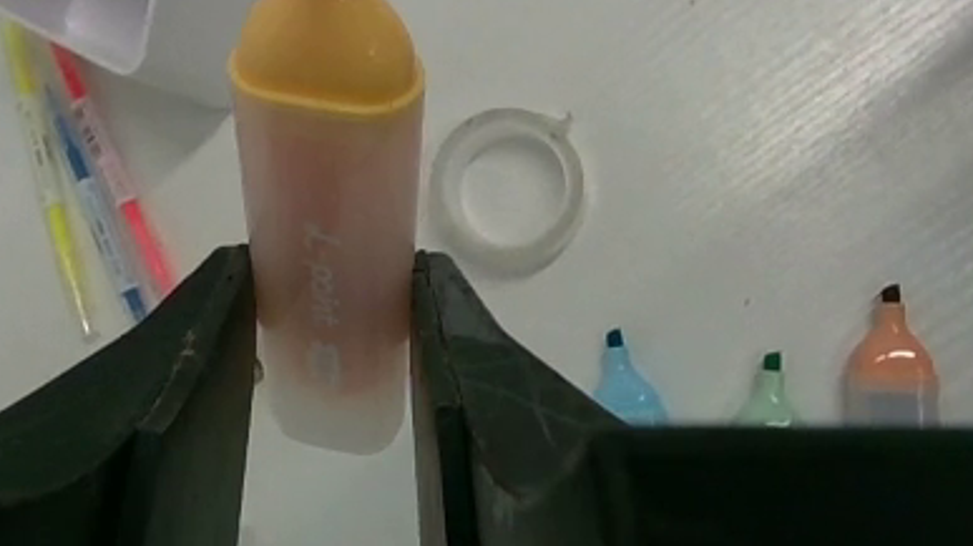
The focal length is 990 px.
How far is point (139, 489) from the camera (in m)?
0.07
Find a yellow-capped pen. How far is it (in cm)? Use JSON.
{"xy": [64, 230], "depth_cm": 38.3}
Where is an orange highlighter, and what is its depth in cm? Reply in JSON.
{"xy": [325, 71], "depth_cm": 10.9}
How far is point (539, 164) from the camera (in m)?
0.33
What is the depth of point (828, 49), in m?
0.31
